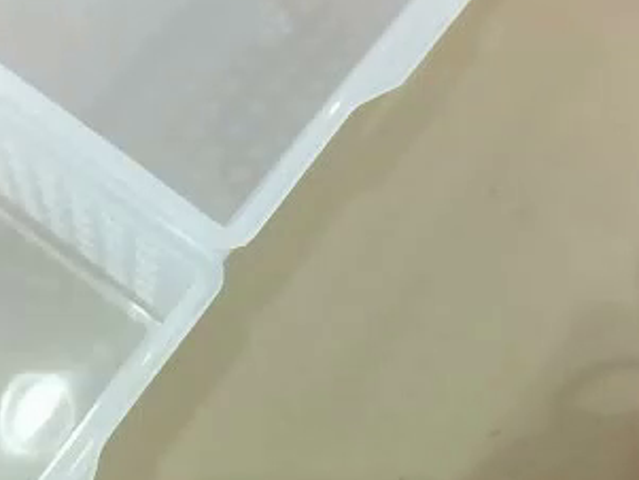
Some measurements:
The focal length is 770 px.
pixel 26,105 camera distance (cm):
19
pixel 1,168 distance from lens (cm):
23
spatial distance pixel 1,168 to pixel 32,228 (cm):
3
pixel 32,228 observed depth (cm):
25
pixel 591,194 depth (cm):
30
distance between pixel 374,413 and pixel 90,332 (cm):
10
